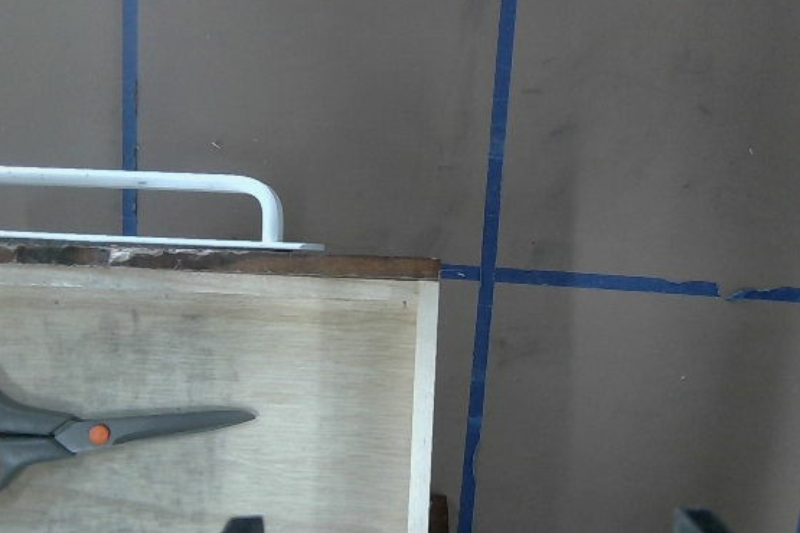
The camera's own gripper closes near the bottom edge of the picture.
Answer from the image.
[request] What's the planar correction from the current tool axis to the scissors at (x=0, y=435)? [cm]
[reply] Go 22.7 centimetres left and 3.9 centimetres down.
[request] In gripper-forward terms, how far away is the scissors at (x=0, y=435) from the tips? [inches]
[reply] Estimated 7.0 inches.
